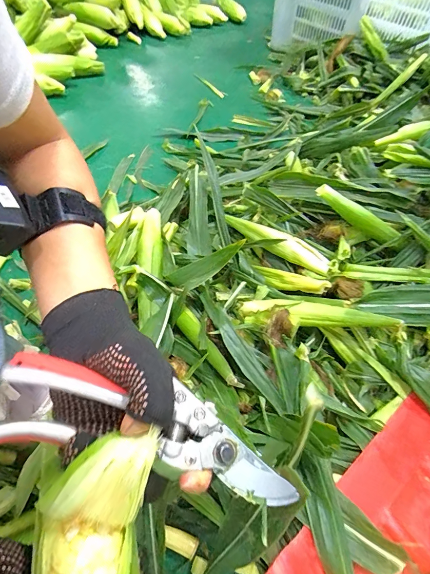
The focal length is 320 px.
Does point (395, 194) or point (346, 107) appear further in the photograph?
point (346, 107)

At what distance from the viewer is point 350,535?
0.305 meters

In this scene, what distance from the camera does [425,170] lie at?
18.99 inches

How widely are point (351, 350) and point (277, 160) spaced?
0.433 m

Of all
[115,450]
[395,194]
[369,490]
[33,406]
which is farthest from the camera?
[395,194]

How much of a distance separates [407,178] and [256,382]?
0.393m

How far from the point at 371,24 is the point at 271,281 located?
3.404ft

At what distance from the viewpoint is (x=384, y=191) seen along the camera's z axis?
1.658 ft

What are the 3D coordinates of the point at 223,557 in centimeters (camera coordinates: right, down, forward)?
(0.9, 27.2, 32.5)

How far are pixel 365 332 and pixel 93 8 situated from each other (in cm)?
140.9

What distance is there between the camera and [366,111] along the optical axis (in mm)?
838

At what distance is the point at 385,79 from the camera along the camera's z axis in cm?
95.7

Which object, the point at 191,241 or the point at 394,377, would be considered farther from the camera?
the point at 191,241

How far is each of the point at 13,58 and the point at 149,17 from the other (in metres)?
1.378

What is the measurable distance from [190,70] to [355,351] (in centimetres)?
116.9

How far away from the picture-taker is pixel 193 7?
143.8cm

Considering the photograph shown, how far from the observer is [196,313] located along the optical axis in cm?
45.8

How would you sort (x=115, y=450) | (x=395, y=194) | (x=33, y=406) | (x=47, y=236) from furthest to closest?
(x=395, y=194)
(x=33, y=406)
(x=47, y=236)
(x=115, y=450)

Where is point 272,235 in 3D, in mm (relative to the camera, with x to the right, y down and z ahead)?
(89, -78, 495)

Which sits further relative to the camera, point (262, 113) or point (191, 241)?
point (262, 113)

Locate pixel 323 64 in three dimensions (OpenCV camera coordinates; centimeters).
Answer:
(35.7, -73.2, 105.9)

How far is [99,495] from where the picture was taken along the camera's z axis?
6.63 inches

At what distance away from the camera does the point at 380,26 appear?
3.228ft
